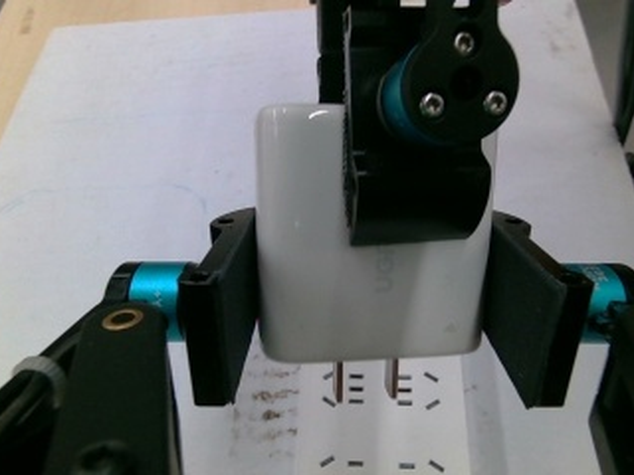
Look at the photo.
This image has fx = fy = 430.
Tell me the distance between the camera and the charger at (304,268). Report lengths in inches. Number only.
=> 3.6
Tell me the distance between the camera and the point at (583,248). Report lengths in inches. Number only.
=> 10.7
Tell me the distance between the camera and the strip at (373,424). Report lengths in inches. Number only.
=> 8.6
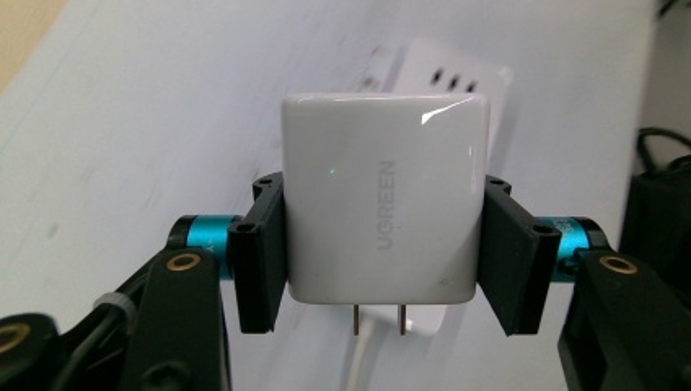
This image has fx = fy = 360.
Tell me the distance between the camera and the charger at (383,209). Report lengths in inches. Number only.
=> 3.5
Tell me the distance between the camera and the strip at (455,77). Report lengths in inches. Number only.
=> 10.9
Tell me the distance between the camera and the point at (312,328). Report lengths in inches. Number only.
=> 9.8
